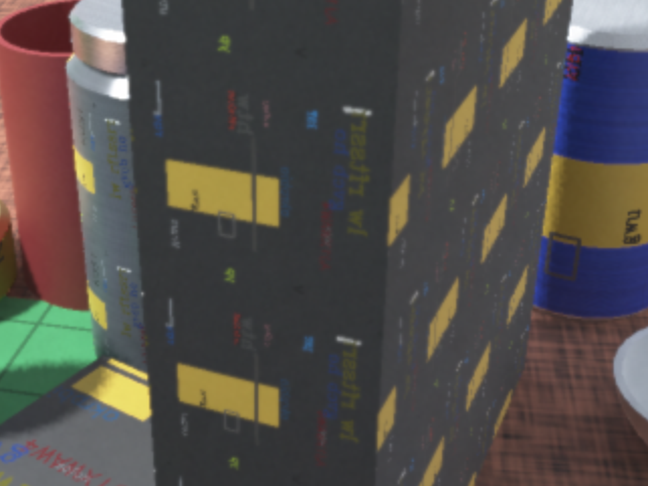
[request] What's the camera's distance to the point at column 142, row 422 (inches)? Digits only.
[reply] 15.1
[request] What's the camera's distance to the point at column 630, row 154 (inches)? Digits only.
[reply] 18.0
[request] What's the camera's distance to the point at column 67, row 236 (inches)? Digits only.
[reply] 18.8
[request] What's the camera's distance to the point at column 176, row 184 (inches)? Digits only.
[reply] 9.7
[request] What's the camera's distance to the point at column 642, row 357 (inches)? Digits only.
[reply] 17.2
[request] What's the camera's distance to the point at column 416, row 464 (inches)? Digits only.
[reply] 12.0
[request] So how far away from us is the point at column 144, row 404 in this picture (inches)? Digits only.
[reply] 15.5
